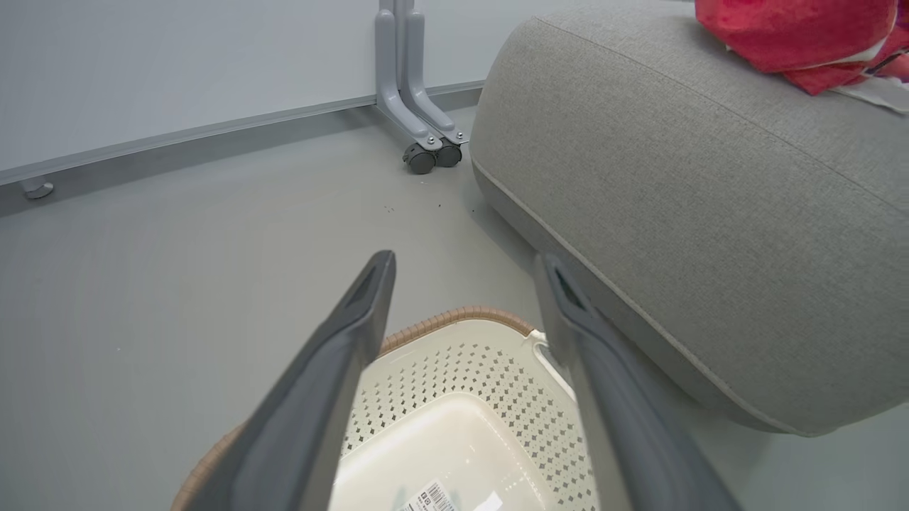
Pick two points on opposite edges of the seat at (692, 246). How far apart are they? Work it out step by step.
Real size ≈ 31.1 cm
Opposite edges: (641, 348), (779, 78)
Size in the image = sqrt((779 - 641)^2 + (348 - 78)^2) = 303 px
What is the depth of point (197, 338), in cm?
41.8
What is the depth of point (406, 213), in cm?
61.6
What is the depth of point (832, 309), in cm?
26.0
